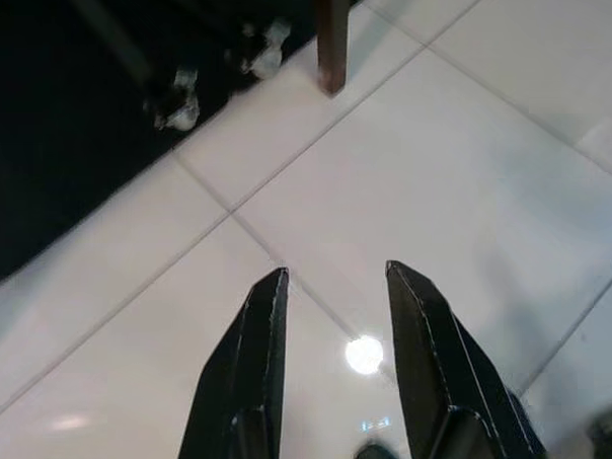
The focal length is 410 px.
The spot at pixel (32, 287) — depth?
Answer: 77.0 cm
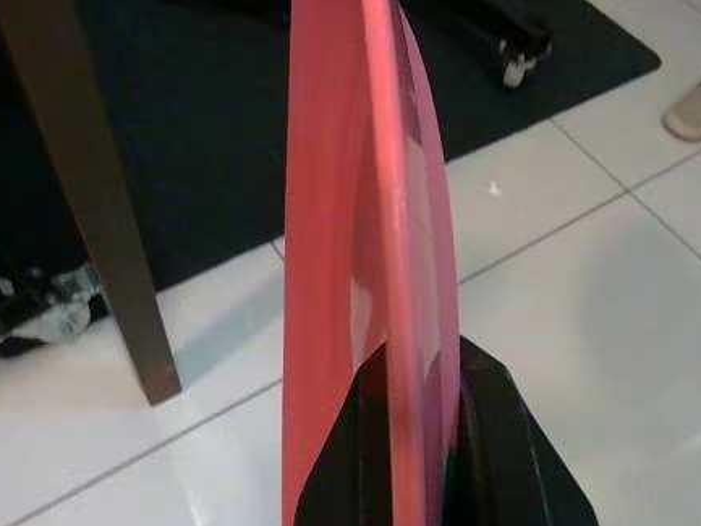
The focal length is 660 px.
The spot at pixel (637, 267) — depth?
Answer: 95.3 cm
